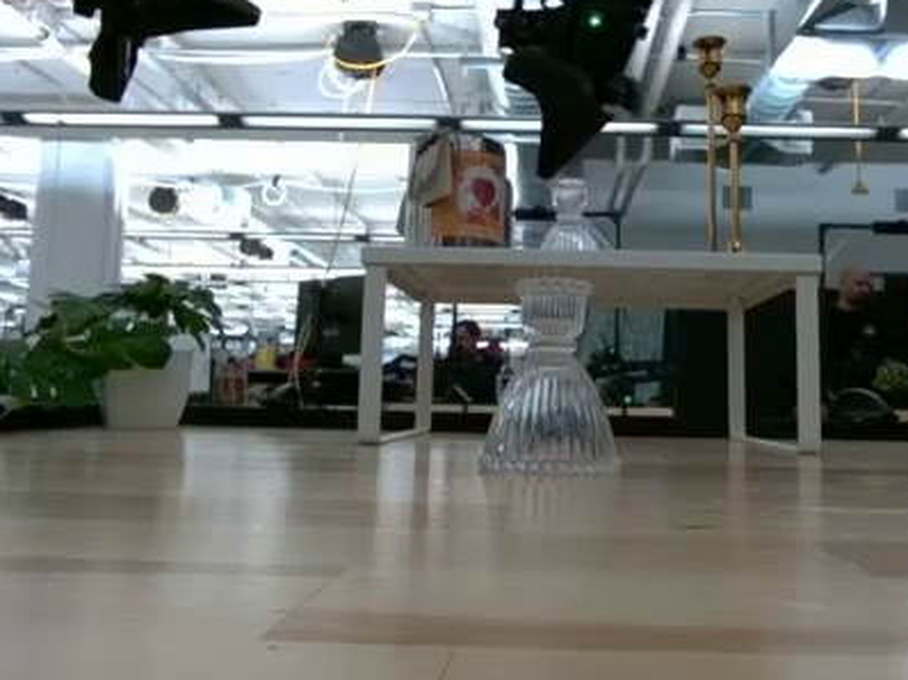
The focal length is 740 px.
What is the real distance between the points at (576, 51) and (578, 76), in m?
0.06
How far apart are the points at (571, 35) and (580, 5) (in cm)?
2.3
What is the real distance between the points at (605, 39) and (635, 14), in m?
0.03
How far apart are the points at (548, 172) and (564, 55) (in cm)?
9.8
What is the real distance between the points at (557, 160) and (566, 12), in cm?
11.7
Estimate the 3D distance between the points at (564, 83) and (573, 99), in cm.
1.3
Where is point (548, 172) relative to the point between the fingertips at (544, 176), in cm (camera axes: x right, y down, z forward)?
0.4, -0.2, -1.0
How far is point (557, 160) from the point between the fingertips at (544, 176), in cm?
2.5
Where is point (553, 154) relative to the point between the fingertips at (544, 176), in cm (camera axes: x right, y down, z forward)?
0.8, -1.5, -2.1
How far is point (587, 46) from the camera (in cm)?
58.5
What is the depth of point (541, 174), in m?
0.65
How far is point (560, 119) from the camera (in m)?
0.62
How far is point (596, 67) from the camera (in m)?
0.59
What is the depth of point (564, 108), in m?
0.54
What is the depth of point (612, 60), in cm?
59.1
